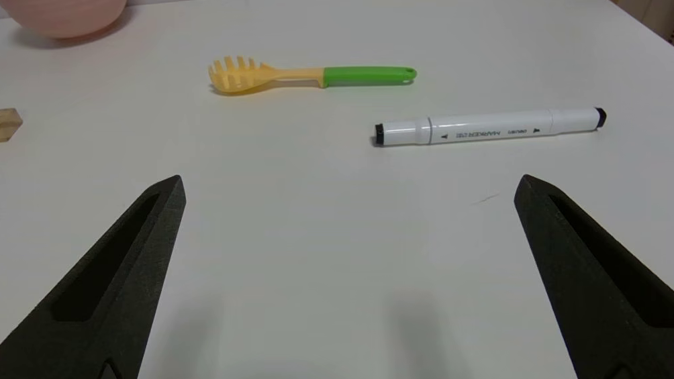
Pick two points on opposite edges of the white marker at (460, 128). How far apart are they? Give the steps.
Actual span ~ 15.4 cm
Edges: (376, 134), (605, 119)
Span in the image = sqrt((605 - 376)**2 + (134 - 119)**2) = 229 px
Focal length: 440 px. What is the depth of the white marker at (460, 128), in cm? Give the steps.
Depth = focal length * actual span / span in the image = 440 * 15.4 / 229 = 29.6 cm
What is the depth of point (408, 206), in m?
0.262
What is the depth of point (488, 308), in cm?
20.7
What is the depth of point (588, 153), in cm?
28.2
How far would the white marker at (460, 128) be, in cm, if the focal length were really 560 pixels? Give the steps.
Depth = focal length * actual span / span in the image = 560 * 15.4 / 229 = 37.7 cm
